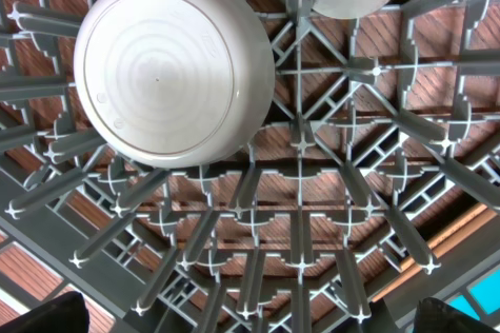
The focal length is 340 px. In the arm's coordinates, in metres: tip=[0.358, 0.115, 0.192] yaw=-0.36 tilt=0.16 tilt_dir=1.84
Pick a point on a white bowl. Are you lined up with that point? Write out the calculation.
White bowl: at (175, 64)
Spot straight below the gripper: (274, 156)
Gap right in the picture ≈ -0.050 m
Gap up in the picture ≈ 0.067 m
Picture right, in the arm's axes = (cos(yaw), sin(yaw)) = (cos(-0.36), sin(-0.36)) = (0.936, -0.352)
Picture up, in the arm's axes = (-sin(yaw), cos(yaw)) = (0.352, 0.936)
Move = gap right × picture right + gap up × picture up = -0.050 × (0.936, -0.352) + 0.067 × (0.352, 0.936) = (-0.023, 0.080) m
Goal = tip + move = (0.358, 0.115) + (-0.023, 0.080) = (0.335, 0.195) m
Length of the move = √((-0.023)² + 0.080²) = 0.083 m
Lined up (within 0.02 m)? 0.083 ≥ 0.02, so no
